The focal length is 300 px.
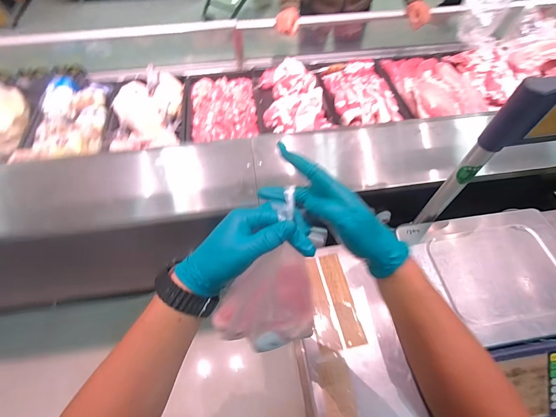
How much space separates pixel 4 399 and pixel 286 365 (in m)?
1.266

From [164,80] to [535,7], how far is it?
1.612 m

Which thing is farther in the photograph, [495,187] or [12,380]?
[12,380]

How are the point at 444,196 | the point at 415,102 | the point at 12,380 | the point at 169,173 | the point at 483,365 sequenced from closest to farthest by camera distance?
the point at 483,365 < the point at 444,196 < the point at 169,173 < the point at 415,102 < the point at 12,380

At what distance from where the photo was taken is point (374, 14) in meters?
1.488

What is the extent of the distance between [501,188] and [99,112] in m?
1.522

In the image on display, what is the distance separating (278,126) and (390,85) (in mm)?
564

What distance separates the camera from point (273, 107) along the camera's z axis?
4.126 feet

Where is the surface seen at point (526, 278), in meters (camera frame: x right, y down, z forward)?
(0.479, 0.135, 0.581)

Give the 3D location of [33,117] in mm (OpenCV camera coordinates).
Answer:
(-1022, -381, 1258)

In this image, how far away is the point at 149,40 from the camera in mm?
1480

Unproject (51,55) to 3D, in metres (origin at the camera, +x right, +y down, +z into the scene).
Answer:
(-1.064, -0.720, 1.415)

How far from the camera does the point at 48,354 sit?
4.824 feet

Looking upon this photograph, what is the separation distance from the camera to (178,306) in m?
0.313

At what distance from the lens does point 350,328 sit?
66.5cm

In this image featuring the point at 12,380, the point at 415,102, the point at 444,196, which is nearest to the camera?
the point at 444,196

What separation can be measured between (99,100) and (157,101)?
28.9cm

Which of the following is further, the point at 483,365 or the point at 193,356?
the point at 193,356

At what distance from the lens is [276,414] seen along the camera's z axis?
1.221 meters

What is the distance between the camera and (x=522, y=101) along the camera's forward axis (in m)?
0.421

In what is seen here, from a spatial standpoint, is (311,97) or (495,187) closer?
(495,187)

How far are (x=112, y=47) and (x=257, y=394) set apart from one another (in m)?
1.700

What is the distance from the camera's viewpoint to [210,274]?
0.317m
